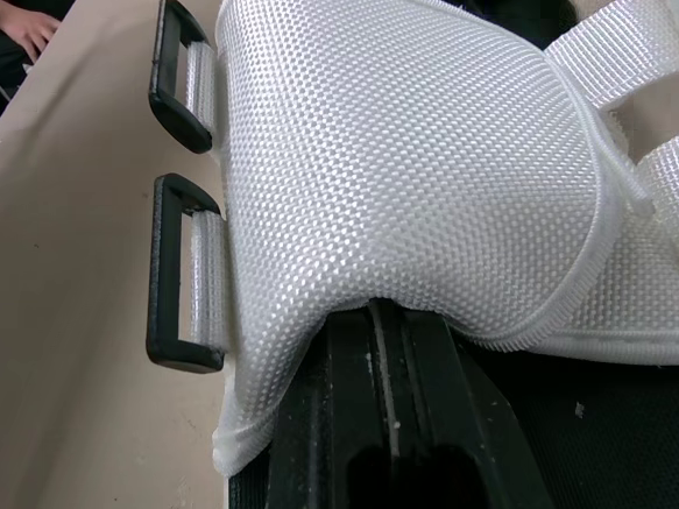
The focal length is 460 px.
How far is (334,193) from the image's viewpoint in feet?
0.247

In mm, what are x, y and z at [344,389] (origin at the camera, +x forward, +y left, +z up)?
(60, -1, -18)

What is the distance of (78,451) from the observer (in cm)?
11.0

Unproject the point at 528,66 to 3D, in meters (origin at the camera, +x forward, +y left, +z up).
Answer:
(0.116, -0.048, 0.047)

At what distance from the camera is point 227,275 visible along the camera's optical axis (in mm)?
84

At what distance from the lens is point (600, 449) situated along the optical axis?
0.092m

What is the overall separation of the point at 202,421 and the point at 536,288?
0.083m

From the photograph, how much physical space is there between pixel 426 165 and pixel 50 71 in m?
0.260

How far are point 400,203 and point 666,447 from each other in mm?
75

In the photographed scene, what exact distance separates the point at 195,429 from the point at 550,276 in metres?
0.088

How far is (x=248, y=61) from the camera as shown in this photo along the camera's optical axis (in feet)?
0.334

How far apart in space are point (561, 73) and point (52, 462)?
16.2 cm

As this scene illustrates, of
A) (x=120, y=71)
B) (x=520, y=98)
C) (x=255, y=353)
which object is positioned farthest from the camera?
(x=120, y=71)

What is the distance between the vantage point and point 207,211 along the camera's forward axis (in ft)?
0.290

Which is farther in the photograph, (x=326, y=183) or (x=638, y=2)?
(x=638, y=2)

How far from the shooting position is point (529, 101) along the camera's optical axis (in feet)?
0.345

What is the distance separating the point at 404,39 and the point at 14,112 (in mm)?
216

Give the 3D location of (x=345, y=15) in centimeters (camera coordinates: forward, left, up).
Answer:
(10.3, -0.1, 5.4)

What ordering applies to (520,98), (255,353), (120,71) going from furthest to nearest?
(120,71) → (520,98) → (255,353)

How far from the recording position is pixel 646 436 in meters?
0.092

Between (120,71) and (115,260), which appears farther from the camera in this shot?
(120,71)

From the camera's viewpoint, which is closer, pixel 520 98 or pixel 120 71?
pixel 520 98

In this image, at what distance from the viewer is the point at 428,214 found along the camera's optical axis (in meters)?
0.074
